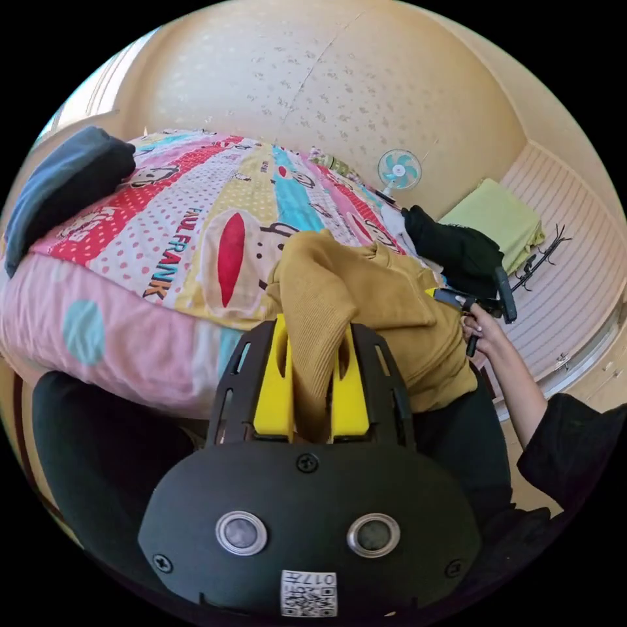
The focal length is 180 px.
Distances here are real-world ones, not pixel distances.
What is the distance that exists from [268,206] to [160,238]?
25.9 cm

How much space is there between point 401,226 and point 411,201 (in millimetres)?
1510

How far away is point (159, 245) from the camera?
0.585 ft

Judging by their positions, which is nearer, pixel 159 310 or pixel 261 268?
pixel 159 310

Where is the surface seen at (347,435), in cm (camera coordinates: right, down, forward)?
(1.1, 4.3, 6.1)

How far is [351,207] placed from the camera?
71.1 centimetres

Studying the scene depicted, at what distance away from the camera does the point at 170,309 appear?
15.6cm

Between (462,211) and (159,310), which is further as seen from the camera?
(462,211)

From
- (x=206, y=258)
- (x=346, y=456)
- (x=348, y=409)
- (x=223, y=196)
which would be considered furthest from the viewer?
(x=223, y=196)

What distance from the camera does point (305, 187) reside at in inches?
23.85

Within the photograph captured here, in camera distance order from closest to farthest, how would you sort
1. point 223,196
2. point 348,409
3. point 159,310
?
point 348,409
point 159,310
point 223,196

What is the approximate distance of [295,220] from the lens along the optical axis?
382 mm

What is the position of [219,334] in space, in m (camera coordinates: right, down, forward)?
(-0.104, 0.015, 0.180)

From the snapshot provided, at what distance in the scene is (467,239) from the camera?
2.100 ft

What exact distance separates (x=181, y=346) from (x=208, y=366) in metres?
0.035

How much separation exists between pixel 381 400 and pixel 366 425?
1.3cm

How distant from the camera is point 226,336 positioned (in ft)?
0.601

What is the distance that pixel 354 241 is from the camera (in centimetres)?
49.1

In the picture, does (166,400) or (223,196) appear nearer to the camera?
(166,400)

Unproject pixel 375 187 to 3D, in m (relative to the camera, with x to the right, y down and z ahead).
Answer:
(0.568, -1.284, 1.457)

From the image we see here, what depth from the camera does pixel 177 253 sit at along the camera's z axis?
0.612 ft

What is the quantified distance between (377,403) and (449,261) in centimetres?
84.9

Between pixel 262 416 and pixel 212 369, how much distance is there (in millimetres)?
142
